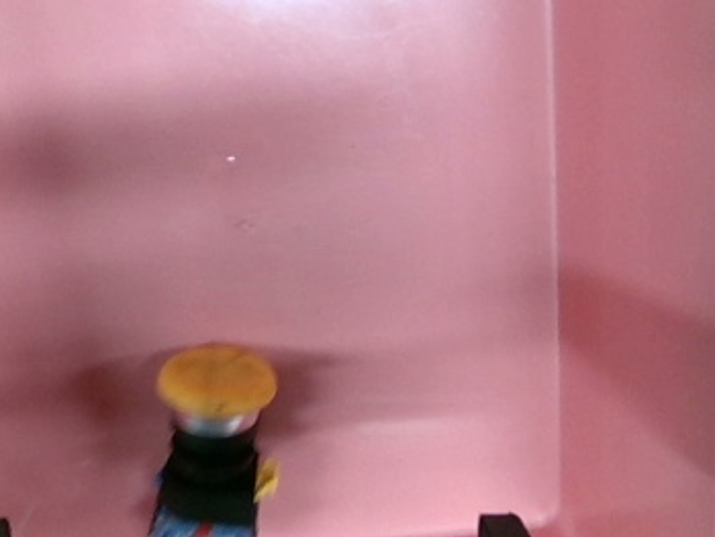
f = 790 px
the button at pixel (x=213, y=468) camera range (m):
0.263
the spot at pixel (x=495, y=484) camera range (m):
0.307
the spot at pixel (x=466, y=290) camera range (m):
0.282
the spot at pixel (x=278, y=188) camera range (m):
0.267
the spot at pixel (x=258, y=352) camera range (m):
0.285
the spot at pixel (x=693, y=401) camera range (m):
0.203
